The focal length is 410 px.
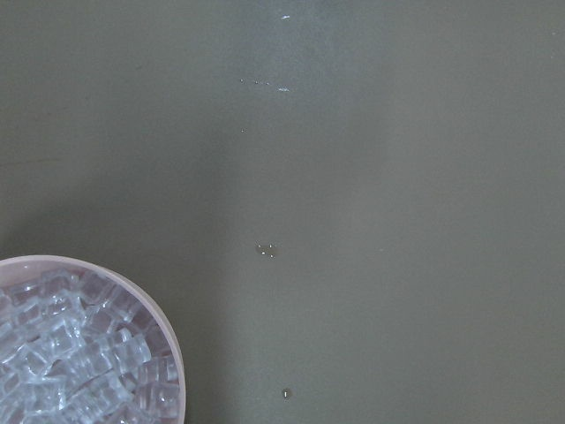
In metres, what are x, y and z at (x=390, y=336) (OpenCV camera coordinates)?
(0.102, 0.120, 0.388)

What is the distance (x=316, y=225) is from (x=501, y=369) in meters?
0.226

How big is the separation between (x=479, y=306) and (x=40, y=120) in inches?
17.79

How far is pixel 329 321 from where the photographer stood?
38.5 centimetres

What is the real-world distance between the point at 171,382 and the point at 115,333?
59 mm

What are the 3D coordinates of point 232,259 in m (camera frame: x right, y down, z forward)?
(-0.048, 0.046, 0.384)

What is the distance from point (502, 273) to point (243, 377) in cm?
26.8

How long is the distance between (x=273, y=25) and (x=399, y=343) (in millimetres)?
328

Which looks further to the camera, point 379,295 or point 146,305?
point 379,295

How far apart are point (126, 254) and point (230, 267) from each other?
0.318 feet

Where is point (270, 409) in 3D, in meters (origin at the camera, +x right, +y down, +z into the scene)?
(-0.012, 0.185, 0.379)

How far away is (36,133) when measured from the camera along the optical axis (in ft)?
1.245

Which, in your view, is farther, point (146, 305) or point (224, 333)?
point (224, 333)

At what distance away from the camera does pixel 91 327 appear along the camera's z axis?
12.45 inches

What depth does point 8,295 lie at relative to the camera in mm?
321

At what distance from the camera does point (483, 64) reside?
403 mm

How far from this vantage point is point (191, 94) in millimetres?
388

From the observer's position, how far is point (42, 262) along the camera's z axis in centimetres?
29.7

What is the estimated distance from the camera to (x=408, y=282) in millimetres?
391

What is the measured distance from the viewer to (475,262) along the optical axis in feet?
1.294
